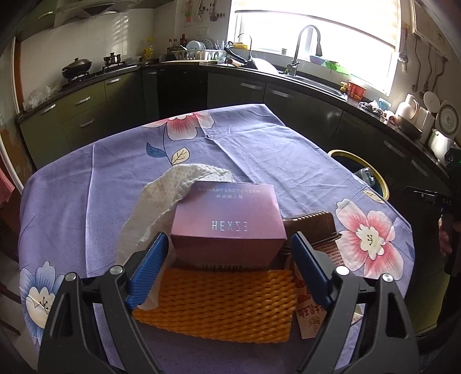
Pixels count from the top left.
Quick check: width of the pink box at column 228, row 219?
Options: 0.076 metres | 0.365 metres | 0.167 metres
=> 0.076 metres
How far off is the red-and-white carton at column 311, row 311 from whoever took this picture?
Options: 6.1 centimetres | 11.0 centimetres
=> 11.0 centimetres
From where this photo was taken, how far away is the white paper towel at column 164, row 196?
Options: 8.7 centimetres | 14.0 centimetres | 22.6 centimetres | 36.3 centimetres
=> 14.0 centimetres
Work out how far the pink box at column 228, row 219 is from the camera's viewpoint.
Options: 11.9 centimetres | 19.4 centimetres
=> 11.9 centimetres
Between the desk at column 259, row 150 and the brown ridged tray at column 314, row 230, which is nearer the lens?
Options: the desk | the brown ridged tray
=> the brown ridged tray
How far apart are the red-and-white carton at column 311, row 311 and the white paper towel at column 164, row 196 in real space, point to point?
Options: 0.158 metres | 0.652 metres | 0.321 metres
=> 0.158 metres
